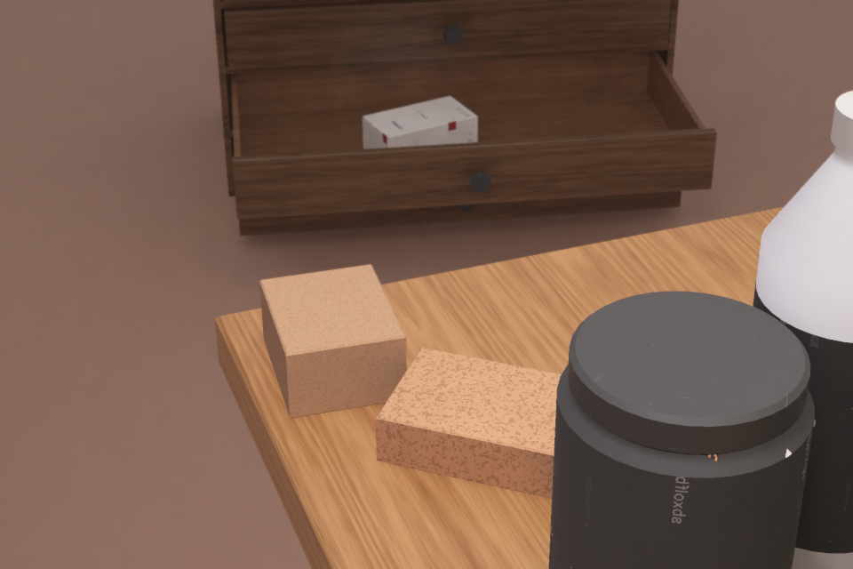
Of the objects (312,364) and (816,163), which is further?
(816,163)

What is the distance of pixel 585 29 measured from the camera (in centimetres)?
222.4

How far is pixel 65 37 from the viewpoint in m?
2.83

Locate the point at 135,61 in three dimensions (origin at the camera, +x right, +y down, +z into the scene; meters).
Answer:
(-0.509, -0.390, 2.734)

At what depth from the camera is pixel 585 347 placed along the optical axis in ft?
1.76

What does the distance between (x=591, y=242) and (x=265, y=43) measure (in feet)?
1.75

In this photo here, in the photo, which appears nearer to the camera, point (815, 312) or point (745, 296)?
point (815, 312)

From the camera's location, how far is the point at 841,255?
53.8 cm

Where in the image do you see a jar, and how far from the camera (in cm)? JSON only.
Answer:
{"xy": [680, 437], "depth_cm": 50.4}

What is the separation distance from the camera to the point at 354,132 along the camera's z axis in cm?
223.3

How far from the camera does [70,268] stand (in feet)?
6.98

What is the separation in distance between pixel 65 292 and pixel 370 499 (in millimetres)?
1500

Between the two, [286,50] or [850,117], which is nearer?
[850,117]

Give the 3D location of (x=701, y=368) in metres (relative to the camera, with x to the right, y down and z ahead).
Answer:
(0.092, 0.028, 0.525)

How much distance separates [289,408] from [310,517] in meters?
0.07

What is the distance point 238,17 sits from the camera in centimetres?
215.0

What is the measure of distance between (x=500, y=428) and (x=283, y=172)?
1.38m

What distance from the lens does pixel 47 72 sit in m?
2.70
